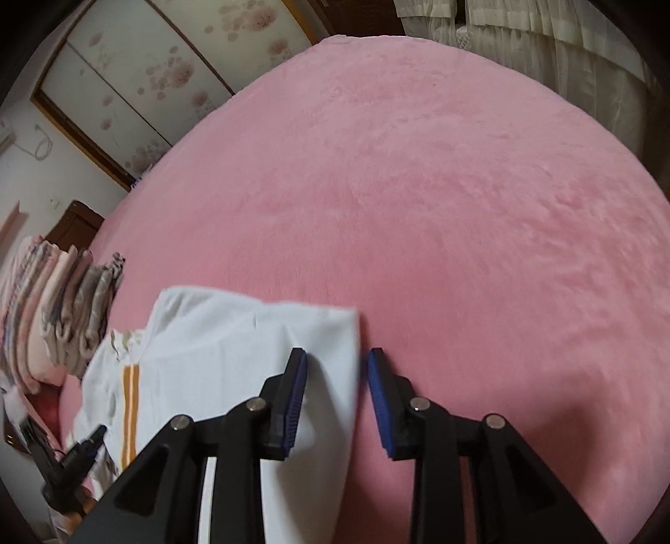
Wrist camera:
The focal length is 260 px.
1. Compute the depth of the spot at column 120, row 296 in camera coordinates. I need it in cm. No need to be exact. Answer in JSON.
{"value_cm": 37}
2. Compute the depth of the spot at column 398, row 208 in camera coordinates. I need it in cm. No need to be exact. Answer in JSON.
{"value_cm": 14}
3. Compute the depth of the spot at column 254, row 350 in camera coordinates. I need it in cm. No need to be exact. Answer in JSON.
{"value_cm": 14}
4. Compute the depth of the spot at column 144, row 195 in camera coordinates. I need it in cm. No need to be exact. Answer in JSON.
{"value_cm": 78}
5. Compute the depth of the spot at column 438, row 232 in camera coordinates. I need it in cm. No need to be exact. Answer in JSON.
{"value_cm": 12}
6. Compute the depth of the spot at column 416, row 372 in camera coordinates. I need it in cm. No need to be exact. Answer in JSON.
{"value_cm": 10}
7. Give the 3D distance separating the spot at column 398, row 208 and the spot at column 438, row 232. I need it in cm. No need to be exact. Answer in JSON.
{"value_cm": 3}
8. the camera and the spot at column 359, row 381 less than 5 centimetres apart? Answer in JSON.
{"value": false}
